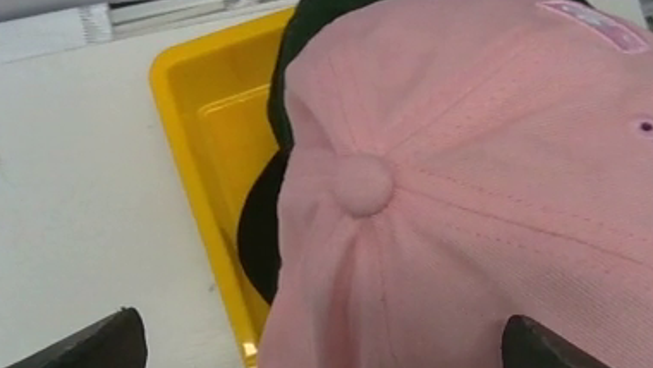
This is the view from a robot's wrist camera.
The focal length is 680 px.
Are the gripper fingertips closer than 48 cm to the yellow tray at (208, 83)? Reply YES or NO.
YES
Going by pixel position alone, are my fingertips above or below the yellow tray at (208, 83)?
below
